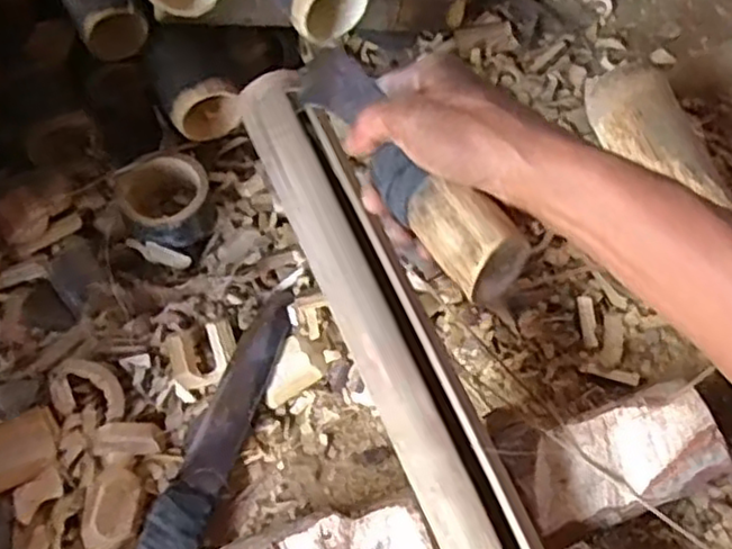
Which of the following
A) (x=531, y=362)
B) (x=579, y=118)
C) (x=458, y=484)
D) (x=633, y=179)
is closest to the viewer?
(x=633, y=179)

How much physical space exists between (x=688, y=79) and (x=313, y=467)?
46.3 centimetres

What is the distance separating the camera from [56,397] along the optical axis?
579mm

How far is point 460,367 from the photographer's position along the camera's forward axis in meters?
0.577

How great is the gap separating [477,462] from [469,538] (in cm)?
4.3

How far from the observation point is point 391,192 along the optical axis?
1.377ft

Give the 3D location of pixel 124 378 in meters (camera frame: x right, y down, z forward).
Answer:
(-0.179, 0.077, 0.585)

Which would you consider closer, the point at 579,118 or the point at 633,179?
the point at 633,179

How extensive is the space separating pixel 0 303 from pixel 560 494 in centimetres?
44.8

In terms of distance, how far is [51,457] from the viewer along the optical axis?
0.557 metres

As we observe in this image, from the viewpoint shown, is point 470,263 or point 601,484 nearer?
point 470,263

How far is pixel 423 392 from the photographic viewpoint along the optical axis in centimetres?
47.0

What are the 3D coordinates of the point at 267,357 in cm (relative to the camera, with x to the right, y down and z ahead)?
(-7.4, 6.2, 58.4)

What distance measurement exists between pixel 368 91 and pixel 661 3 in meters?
0.393

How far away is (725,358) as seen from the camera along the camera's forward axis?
32.4 cm

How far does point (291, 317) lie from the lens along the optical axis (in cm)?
59.2

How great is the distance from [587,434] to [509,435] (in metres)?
0.050

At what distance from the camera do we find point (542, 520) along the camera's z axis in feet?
1.574

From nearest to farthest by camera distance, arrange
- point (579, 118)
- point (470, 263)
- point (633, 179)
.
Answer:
1. point (633, 179)
2. point (470, 263)
3. point (579, 118)

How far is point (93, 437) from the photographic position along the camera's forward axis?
0.556 m

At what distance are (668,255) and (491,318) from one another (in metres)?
0.261

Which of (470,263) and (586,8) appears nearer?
(470,263)

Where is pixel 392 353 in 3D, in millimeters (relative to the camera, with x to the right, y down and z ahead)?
(17, 49, 478)
